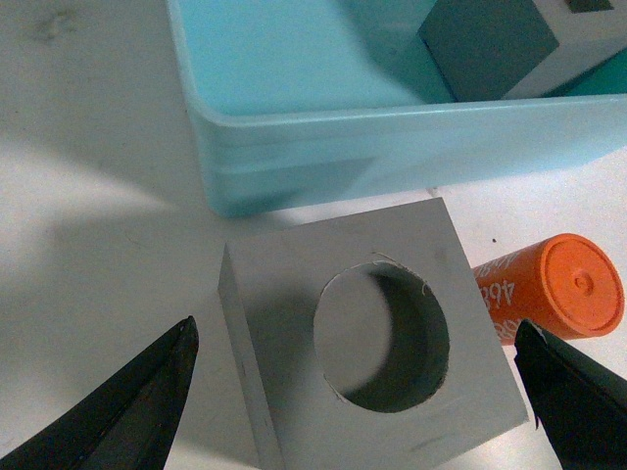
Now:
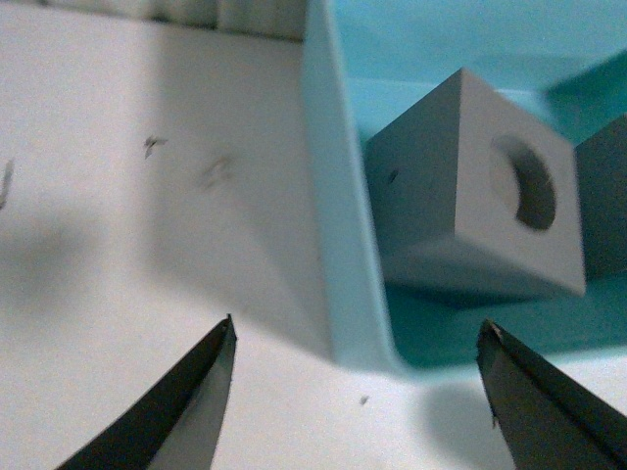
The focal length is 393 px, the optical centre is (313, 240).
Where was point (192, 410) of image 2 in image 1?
on the gripper
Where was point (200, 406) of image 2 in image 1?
on the gripper
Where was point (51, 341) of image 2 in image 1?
out of view
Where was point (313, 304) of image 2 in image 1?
[182, 154]
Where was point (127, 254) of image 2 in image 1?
out of view
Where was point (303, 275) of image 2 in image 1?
[168, 127]
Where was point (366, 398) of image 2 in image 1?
hidden
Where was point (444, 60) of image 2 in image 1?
out of view
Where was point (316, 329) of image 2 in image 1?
[187, 179]
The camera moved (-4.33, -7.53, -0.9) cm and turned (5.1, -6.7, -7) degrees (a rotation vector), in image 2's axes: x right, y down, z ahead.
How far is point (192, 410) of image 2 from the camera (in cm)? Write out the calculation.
Match in image 1: it moves with the camera, so can't triangulate
Depth by eye: about 7.3 cm
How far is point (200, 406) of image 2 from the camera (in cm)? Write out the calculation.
Match in image 1: it moves with the camera, so can't triangulate
Depth by eye: about 7.7 cm
